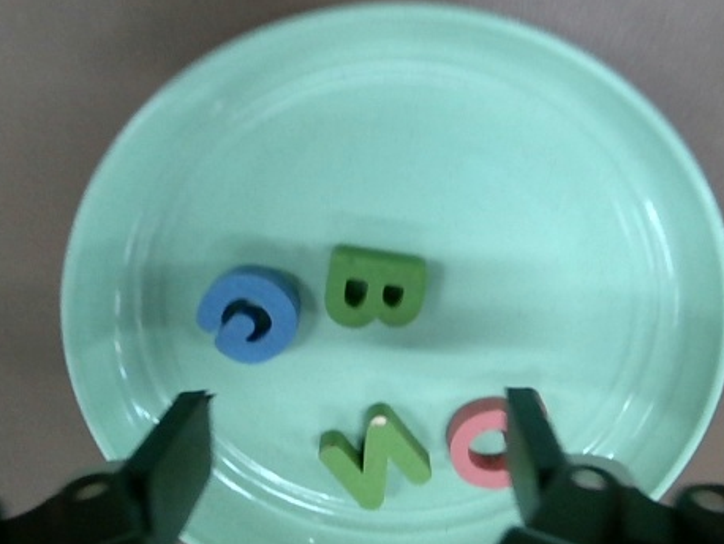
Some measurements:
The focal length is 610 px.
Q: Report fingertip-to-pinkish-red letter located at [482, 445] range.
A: about 7.0 centimeters
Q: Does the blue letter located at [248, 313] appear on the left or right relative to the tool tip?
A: left
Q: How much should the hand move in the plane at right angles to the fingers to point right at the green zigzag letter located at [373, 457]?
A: right 0.3 centimeters, down 4.0 centimeters
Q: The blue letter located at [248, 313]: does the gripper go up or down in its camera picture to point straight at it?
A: up
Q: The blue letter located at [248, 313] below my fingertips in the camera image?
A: no
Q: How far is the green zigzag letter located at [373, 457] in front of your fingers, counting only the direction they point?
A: about 4.3 centimeters
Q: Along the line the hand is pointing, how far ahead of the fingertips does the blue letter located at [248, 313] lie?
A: about 3.5 centimeters
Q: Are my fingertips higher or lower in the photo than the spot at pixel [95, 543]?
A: higher
